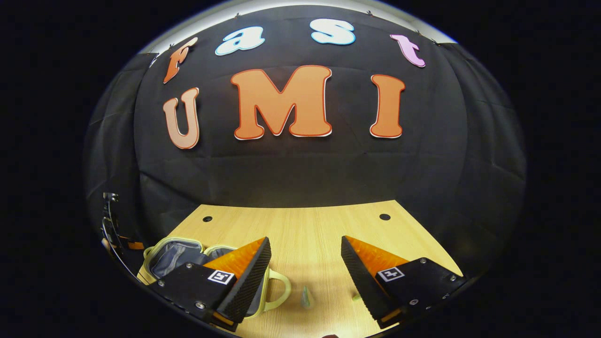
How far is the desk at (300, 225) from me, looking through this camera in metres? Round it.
0.59 meters.

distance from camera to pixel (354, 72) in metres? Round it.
0.41 meters.

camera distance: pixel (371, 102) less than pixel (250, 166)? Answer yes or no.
Yes.

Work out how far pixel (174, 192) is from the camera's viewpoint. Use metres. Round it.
0.68 meters.

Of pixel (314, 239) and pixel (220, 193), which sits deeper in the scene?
Pixel (220, 193).

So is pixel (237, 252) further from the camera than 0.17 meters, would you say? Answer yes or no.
No.

